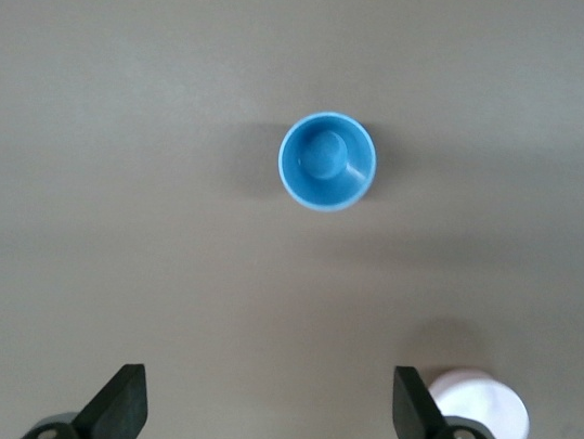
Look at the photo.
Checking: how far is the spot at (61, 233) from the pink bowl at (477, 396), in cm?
The estimated distance from the pink bowl at (477, 396) to the spot at (61, 233) is 54.4 centimeters.
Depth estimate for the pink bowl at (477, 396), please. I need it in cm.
The pink bowl at (477, 396) appears at a camera distance of 51.2 centimeters.
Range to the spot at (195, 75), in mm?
In camera coordinates, the spot at (195, 75) has a depth of 453 millimeters.
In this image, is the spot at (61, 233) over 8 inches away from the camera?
yes
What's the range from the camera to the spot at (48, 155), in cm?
The spot at (48, 155) has a depth from the camera of 47.6 centimeters.
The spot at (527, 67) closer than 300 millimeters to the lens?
no
